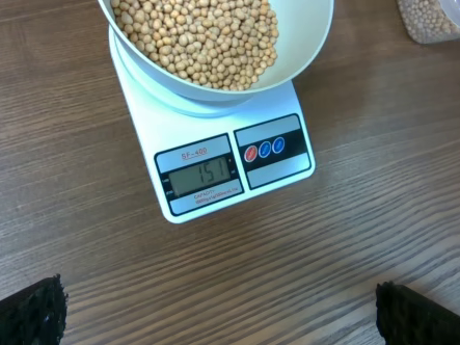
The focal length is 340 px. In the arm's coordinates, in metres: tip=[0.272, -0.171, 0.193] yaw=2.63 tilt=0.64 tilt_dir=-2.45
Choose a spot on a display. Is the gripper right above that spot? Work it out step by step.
Display: pixel (206, 174)
Spot straight below the gripper: (167, 249)
Offset right in the image ~ 0.029 m
Offset up in the image ~ 0.065 m
Image right, in the arm's axes = (cos(yaw), sin(yaw)) = (cos(2.63), sin(2.63)) = (-0.872, 0.490)
Image up, in the arm's axes = (-sin(yaw), cos(yaw)) = (-0.490, -0.872)
Move = offset right * image right + offset up * image up = 0.029 * (-0.872, 0.490) + 0.065 * (-0.490, -0.872) = (-0.057, -0.042) m
Target = tip + move = (0.272, -0.171) + (-0.057, -0.042) = (0.215, -0.213) m
Distance to move = sqrt((-0.057)**2 + (-0.042)**2) = 0.071 m
Lined up (within 0.02 m)? 0.071 >= 0.02, so no
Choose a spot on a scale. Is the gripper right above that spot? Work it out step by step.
Scale: pixel (226, 149)
Spot straight below the gripper: (167, 249)
Offset right in the image ~ 0.047 m
Offset up in the image ~ 0.087 m
Image right, in the arm's axes = (cos(yaw), sin(yaw)) = (cos(2.63), sin(2.63)) = (-0.872, 0.490)
Image up, in the arm's axes = (-sin(yaw), cos(yaw)) = (-0.490, -0.872)
Move = offset right * image right + offset up * image up = 0.047 * (-0.872, 0.490) + 0.087 * (-0.490, -0.872) = (-0.084, -0.053) m
Target = tip + move = (0.272, -0.171) + (-0.084, -0.053) = (0.188, -0.224) m
Distance to move = sqrt((-0.084)**2 + (-0.053)**2) = 0.099 m
Lined up (within 0.02 m)? 0.099 >= 0.02, so no
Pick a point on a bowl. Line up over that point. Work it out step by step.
Bowl: pixel (303, 8)
Spot straight below the gripper: (167, 249)
Offset right in the image ~ 0.095 m
Offset up in the image ~ 0.193 m
Image right, in the arm's axes = (cos(yaw), sin(yaw)) = (cos(2.63), sin(2.63)) = (-0.872, 0.490)
Image up, in the arm's axes = (-sin(yaw), cos(yaw)) = (-0.490, -0.872)
Move = offset right * image right + offset up * image up = 0.095 * (-0.872, 0.490) + 0.193 * (-0.490, -0.872) = (-0.177, -0.122) m
Target = tip + move = (0.272, -0.171) + (-0.177, -0.122) = (0.095, -0.293) m
Distance to move = sqrt((-0.177)**2 + (-0.122)**2) = 0.215 m
Already lined up (within 0.02 m)? 0.215 >= 0.02, so no
